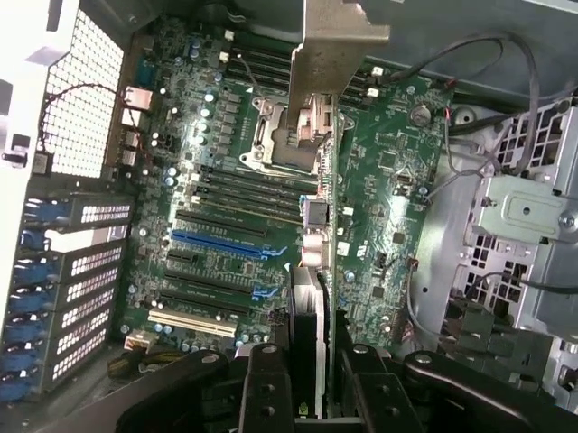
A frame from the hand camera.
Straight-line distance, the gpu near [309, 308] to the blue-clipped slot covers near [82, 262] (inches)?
about 8.7 inches
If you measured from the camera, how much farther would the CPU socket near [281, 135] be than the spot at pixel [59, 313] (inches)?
about 3.7 inches
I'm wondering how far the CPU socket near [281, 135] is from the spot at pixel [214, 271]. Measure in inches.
about 5.9 inches
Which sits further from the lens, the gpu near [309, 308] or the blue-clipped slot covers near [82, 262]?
the blue-clipped slot covers
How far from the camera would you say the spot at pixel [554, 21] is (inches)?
about 9.1 inches
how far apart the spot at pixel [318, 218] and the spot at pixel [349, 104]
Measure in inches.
about 9.6 inches
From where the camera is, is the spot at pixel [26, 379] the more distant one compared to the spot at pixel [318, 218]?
yes
